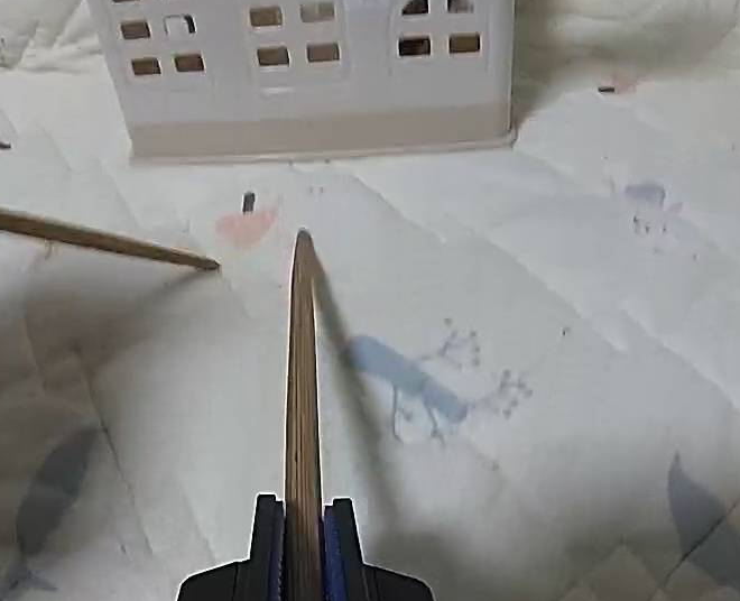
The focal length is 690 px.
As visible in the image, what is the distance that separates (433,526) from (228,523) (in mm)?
56

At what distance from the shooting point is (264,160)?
12.66 inches

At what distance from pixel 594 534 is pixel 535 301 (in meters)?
0.092

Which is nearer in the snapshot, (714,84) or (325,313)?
(325,313)

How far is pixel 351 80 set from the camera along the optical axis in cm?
29.6

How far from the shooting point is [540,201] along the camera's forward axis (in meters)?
0.285

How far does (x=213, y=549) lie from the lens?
17.2 centimetres

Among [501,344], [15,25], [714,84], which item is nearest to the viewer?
[501,344]

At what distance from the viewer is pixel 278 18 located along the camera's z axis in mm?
277

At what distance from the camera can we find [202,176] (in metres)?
0.317

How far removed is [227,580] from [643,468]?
13.4cm

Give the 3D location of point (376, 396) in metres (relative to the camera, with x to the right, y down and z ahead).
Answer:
(0.002, 0.029, 0.210)

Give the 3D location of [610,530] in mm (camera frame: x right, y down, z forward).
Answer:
(65, 60, 169)

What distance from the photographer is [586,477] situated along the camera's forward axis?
0.599ft

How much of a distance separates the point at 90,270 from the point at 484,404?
0.170m

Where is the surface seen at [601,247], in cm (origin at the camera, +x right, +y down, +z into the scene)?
(9.1, -2.1, 25.9)

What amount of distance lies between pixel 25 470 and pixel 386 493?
0.114 metres

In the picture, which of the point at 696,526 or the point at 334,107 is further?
the point at 334,107

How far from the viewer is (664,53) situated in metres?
0.363

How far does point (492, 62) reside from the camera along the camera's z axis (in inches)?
11.61

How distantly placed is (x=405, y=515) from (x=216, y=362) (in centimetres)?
8.5

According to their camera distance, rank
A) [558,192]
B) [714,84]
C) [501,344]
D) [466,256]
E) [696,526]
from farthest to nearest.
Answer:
[714,84]
[558,192]
[466,256]
[501,344]
[696,526]

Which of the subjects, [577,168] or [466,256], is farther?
[577,168]
